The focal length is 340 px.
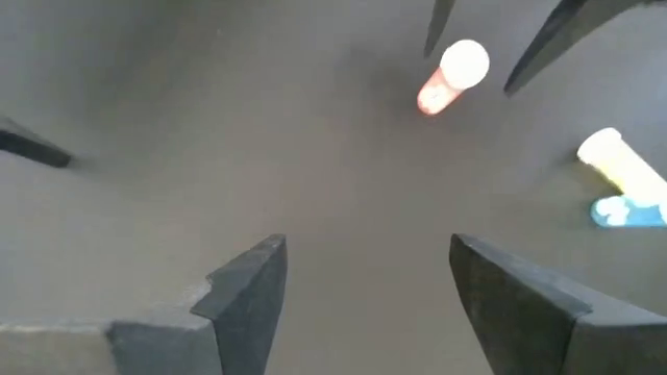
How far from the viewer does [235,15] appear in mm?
260

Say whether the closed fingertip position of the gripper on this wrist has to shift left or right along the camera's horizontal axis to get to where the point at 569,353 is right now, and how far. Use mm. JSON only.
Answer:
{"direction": "right", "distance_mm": 30}

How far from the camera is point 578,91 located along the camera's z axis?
282mm

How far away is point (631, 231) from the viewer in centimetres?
26.9

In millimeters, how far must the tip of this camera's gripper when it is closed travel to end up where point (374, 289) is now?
144

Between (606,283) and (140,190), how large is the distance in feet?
1.175

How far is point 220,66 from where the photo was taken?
0.831 ft

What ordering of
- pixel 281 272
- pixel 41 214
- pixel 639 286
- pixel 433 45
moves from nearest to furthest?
pixel 281 272 → pixel 433 45 → pixel 41 214 → pixel 639 286

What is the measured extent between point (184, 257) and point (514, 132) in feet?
0.880

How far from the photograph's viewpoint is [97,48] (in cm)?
24.6

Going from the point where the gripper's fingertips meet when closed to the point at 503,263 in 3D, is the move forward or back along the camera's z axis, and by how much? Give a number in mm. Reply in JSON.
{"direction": "back", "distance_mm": 31}

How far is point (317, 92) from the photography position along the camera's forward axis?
0.258 m

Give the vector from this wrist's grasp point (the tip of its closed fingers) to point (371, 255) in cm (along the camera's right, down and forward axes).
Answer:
(1.6, 2.8, 13.7)

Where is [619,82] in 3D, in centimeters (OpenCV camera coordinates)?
(24.4, -9.3, 28.7)

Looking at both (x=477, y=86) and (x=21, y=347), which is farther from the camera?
(x=477, y=86)

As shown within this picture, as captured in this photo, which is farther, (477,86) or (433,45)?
(477,86)

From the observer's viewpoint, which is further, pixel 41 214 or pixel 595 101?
pixel 595 101

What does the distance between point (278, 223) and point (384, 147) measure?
0.097 m

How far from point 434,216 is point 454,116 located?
0.082 m

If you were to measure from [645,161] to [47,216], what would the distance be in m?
0.461

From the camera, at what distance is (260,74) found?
0.839 feet

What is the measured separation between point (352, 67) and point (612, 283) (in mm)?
266

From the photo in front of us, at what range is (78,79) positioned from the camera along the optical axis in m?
0.241

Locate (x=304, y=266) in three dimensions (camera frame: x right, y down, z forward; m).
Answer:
(-0.022, 0.054, 0.240)

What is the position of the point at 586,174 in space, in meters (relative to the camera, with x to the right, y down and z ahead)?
(0.204, -0.013, 0.272)

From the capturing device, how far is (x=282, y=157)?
0.249m

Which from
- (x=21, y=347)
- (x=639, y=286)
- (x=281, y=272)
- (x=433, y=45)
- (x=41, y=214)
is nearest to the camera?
(x=21, y=347)
